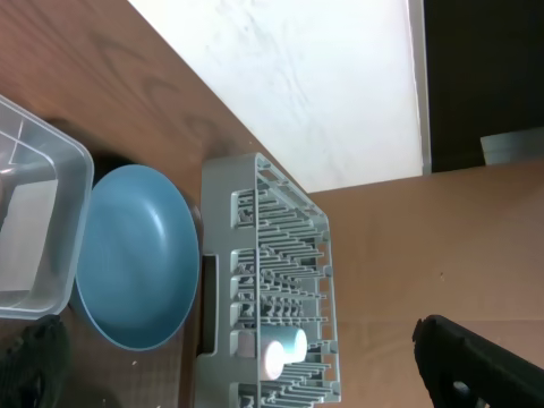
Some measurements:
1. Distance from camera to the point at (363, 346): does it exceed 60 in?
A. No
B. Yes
A
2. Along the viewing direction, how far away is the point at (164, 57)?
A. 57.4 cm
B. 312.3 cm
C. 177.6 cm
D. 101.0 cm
A
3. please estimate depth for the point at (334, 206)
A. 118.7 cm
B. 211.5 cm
A
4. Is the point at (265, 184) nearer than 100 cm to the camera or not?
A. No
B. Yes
B
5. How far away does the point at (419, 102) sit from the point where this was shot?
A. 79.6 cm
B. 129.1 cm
A
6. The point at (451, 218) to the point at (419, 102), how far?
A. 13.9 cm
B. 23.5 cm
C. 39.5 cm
C
